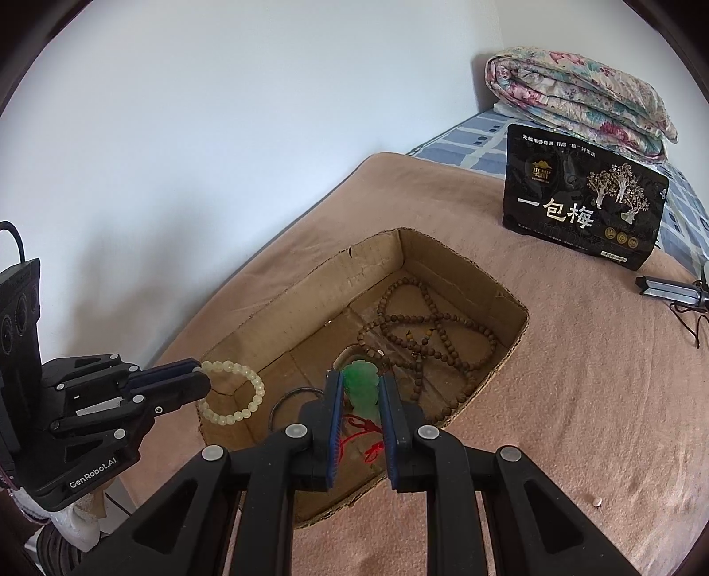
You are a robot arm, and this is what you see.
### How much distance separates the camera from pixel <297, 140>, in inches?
14.7 in

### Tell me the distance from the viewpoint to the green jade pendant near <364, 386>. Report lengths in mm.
121 mm

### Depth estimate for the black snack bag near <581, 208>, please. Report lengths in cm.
24.1 cm

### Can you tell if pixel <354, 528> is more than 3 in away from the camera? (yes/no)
yes

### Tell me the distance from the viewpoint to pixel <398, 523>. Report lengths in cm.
16.4 cm

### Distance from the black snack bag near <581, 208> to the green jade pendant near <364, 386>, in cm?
34.5 cm

